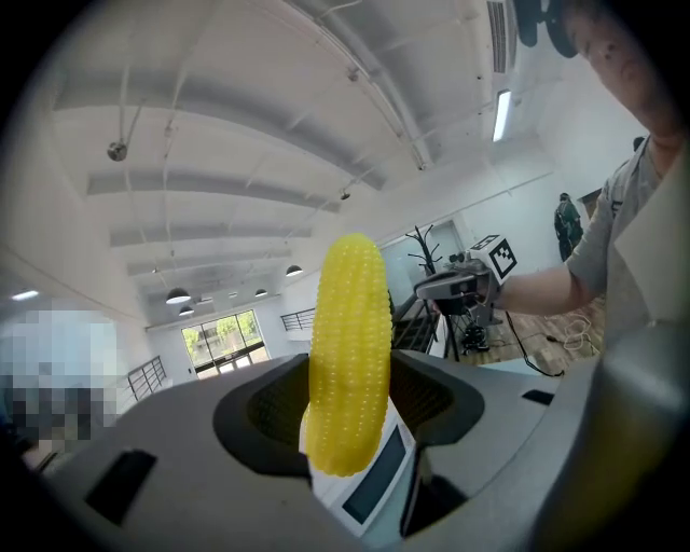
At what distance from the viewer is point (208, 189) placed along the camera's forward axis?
81.65 inches

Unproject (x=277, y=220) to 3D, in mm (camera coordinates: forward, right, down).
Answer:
(4253, -1940, -1536)

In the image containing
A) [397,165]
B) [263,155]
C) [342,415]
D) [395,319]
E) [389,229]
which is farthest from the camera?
[389,229]

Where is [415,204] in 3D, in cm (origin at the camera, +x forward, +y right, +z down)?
(375.8, 174.5, -179.4)

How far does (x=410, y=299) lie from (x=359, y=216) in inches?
136.41

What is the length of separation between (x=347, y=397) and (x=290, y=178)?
3.67 m

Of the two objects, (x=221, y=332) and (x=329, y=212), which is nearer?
(x=329, y=212)

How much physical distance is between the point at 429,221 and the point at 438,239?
5.724 ft

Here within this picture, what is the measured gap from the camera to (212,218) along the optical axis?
2980 millimetres

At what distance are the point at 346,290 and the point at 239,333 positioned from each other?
330.76 inches

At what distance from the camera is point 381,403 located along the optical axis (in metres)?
0.08

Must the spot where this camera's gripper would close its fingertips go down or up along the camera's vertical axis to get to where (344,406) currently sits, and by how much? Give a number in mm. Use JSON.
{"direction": "down", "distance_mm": 23}

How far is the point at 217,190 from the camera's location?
2197mm

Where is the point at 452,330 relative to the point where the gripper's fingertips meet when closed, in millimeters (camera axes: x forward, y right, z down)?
(1354, 1082, 521)

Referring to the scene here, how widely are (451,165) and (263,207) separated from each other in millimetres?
4577

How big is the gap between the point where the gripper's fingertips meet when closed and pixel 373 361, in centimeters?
2.5

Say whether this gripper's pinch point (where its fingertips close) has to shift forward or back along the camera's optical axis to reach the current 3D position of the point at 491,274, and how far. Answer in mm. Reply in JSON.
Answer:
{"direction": "forward", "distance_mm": 102}

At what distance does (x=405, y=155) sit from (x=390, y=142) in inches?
23.09

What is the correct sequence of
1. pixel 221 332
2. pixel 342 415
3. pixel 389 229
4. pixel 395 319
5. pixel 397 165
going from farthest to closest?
pixel 221 332, pixel 389 229, pixel 397 165, pixel 395 319, pixel 342 415

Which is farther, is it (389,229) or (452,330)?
(389,229)

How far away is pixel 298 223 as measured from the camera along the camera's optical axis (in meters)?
4.83

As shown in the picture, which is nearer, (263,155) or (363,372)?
(363,372)

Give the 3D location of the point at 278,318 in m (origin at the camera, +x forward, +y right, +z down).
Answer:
(7.385, -3.278, 2.111)

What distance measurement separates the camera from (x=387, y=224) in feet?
13.95

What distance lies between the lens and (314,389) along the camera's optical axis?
8.3 centimetres

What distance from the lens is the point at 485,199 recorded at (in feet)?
9.48

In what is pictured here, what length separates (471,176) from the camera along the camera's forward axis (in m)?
2.86
